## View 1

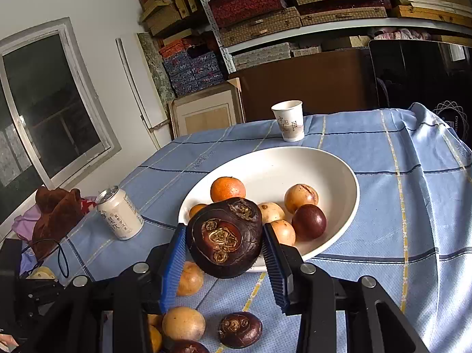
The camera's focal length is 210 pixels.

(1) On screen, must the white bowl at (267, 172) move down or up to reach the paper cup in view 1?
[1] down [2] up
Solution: [2]
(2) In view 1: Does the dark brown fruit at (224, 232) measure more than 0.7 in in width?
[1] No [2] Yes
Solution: [2]
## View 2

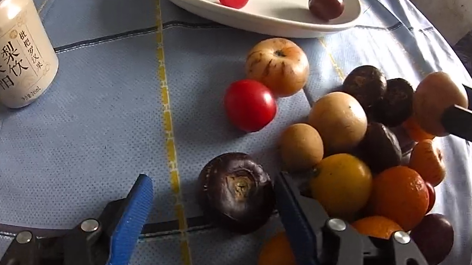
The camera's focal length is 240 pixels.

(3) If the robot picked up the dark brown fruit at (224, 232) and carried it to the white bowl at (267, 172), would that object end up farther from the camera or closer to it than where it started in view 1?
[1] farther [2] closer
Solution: [1]
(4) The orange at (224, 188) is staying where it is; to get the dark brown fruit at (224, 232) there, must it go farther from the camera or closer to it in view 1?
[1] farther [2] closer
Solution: [1]
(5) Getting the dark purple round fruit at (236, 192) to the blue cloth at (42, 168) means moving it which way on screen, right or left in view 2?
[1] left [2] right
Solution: [1]
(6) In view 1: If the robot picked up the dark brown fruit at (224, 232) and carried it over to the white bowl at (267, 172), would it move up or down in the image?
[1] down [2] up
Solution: [2]
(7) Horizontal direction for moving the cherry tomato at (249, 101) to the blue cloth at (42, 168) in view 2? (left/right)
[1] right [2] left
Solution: [2]
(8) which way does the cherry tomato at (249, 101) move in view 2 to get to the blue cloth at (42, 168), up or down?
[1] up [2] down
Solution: [2]
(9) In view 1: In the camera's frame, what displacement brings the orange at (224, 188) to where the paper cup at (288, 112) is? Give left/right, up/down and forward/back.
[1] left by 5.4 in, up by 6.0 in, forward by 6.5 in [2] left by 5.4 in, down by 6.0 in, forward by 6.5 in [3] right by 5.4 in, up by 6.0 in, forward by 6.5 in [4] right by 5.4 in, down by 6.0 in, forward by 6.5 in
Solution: [3]
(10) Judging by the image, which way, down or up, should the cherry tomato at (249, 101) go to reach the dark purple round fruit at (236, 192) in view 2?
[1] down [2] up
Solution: [1]
